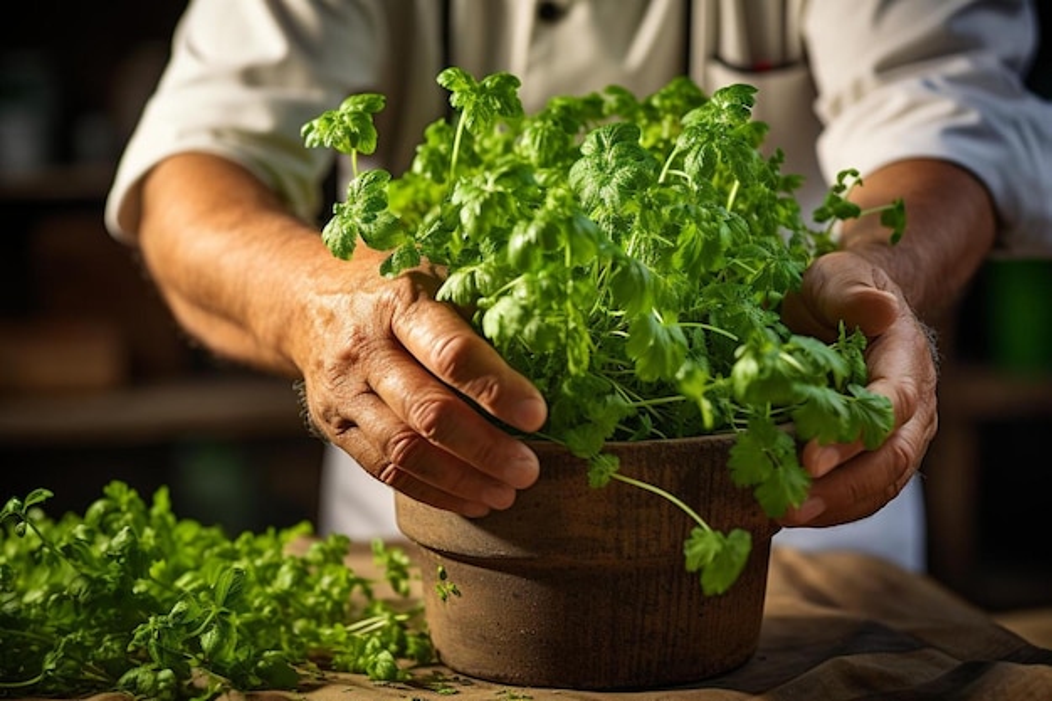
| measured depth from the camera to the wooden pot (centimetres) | 94.1 |
